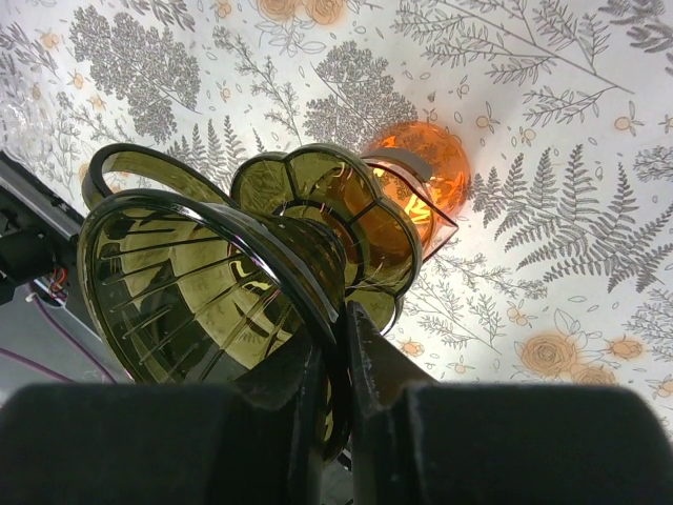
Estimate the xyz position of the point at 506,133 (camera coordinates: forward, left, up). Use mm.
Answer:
(295, -119, 89)

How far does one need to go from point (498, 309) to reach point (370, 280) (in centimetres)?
21.5

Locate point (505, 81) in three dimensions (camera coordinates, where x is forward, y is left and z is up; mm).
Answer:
(283, -114, 122)

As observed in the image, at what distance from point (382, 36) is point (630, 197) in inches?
8.24

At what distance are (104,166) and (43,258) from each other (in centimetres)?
47.9

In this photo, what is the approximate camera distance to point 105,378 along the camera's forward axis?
60.2cm

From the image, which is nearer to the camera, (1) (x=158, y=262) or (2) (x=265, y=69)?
(1) (x=158, y=262)

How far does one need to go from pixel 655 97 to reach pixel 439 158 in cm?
13.8

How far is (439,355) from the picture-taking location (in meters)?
0.386

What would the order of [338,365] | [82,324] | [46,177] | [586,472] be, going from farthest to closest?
1. [82,324]
2. [46,177]
3. [338,365]
4. [586,472]

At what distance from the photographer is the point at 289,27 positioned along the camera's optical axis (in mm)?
322

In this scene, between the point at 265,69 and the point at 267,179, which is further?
the point at 265,69

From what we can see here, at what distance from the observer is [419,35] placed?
292 millimetres

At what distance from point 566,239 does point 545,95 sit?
106 mm

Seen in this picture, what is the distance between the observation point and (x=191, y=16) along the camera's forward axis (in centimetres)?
34.8

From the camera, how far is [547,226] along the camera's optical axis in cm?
30.9

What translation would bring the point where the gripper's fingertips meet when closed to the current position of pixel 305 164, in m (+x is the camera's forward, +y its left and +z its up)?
(0.013, 0.012, 0.056)

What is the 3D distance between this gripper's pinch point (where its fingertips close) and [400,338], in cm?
25.9

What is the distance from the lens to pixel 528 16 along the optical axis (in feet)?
0.869

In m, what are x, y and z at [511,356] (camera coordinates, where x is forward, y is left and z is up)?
(0.360, -0.150, -0.087)

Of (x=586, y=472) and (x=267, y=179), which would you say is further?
(x=267, y=179)

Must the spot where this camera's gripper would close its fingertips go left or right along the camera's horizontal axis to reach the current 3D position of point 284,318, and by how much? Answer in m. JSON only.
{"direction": "left", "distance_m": 0.023}

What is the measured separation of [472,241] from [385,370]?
0.895ft

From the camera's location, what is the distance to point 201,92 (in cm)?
37.2

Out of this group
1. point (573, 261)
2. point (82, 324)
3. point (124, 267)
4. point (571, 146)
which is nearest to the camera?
point (124, 267)

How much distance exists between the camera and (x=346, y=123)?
1.099ft

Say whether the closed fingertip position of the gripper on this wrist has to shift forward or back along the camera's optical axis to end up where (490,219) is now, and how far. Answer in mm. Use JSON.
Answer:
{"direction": "forward", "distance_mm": 173}
